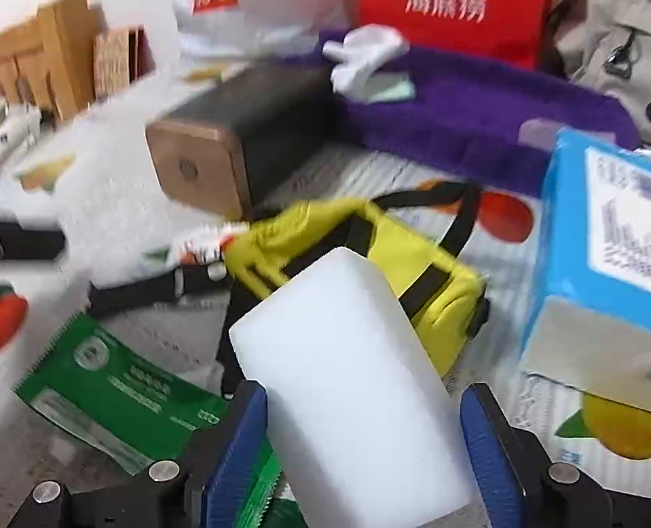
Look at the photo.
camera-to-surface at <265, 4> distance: 0.432m
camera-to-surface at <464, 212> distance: 0.192m
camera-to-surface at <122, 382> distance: 0.164m
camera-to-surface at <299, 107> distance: 0.272m
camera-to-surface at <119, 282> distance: 0.228m
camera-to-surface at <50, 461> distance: 0.149m
